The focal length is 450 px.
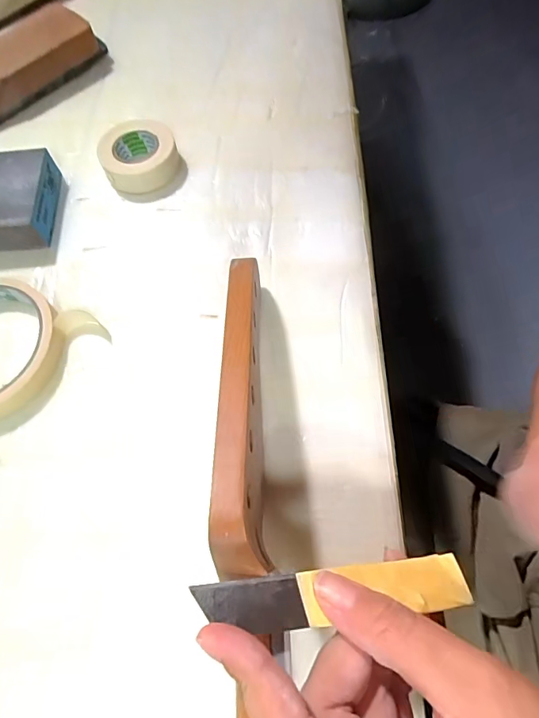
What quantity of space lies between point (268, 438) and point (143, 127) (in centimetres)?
25.4

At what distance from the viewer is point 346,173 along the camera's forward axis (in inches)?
13.09

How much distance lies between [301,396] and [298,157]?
0.631 ft

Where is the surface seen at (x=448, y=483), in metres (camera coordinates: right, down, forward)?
(0.164, 0.115, 0.409)

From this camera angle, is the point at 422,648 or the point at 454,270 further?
the point at 454,270

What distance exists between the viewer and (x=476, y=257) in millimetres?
1463

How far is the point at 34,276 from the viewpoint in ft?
1.006

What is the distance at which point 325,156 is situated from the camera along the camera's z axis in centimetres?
34.1

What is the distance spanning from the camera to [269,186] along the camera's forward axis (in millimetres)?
325

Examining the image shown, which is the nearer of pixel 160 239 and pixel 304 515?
pixel 304 515

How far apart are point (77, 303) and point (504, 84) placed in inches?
63.77

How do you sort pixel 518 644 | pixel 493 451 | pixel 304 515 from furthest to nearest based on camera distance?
pixel 493 451
pixel 518 644
pixel 304 515

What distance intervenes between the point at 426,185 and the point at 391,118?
21.9cm

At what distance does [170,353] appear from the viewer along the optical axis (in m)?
0.284

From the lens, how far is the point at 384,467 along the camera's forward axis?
24.2 centimetres

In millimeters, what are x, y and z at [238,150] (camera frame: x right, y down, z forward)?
(-23, -156, 334)

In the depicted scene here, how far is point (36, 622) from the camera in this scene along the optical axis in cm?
22.1

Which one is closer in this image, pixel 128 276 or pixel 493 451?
pixel 128 276

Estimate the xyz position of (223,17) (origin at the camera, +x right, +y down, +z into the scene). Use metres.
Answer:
(-0.045, -0.339, 0.442)

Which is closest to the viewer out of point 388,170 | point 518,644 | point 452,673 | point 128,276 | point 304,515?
point 452,673

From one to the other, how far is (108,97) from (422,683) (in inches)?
17.14

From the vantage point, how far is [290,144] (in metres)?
0.343

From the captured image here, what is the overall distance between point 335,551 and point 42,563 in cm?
15.3
